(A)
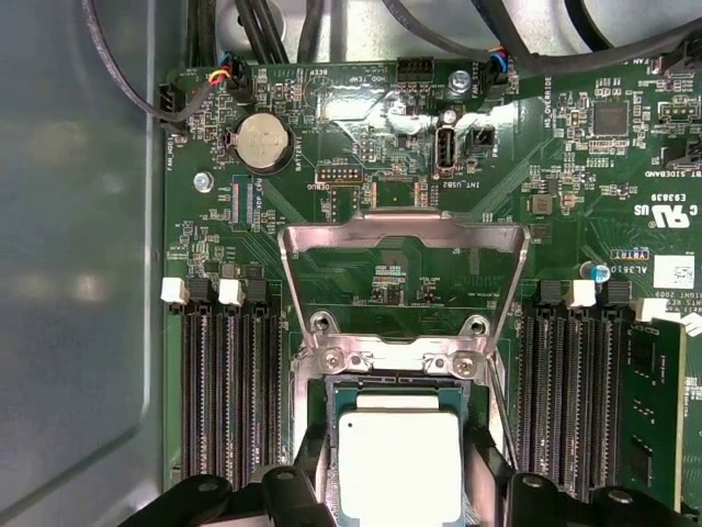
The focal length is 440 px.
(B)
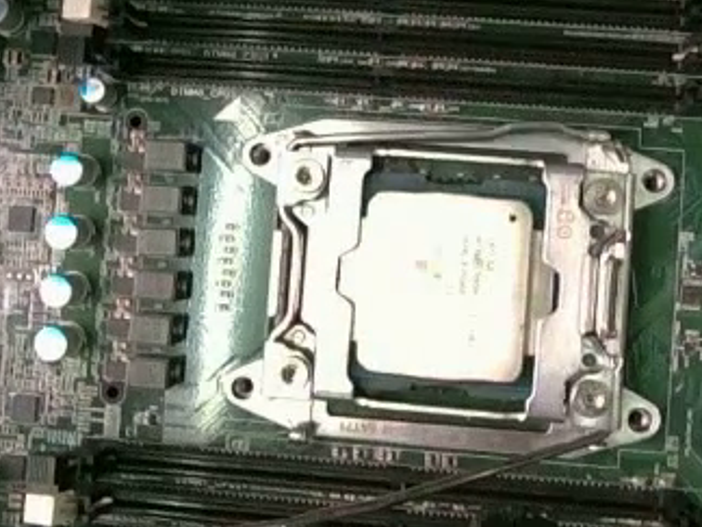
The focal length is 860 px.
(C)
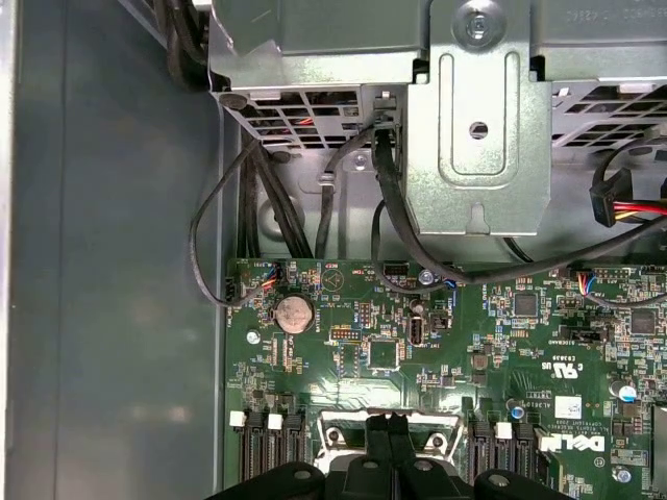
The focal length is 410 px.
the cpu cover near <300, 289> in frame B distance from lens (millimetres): 204
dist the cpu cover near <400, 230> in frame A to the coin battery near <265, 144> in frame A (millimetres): 58
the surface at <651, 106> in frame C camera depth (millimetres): 161
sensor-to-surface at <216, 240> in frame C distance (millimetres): 223
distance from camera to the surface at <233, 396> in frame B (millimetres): 210
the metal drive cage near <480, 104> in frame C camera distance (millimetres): 140
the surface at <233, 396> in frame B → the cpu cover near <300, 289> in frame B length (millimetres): 31
